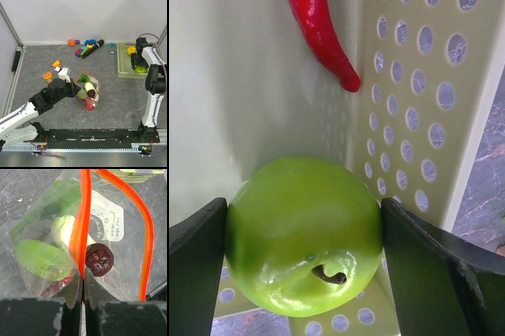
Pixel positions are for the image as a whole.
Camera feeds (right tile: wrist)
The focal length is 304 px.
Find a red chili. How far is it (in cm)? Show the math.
Position in the image: (321, 38)
Opposite edges: (312, 50), (338, 39)
Apparent span = √((338 − 312)² + (50 − 39)²) = 28 px
True span ≈ 1.3 cm
Distance = focal length × true span / apparent span = 304 × 1.3 / 28 = 14.1 cm
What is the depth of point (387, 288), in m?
0.167
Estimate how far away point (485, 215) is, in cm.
25.7
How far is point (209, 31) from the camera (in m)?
0.134
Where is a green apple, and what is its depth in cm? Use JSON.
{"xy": [304, 234], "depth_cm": 12.0}
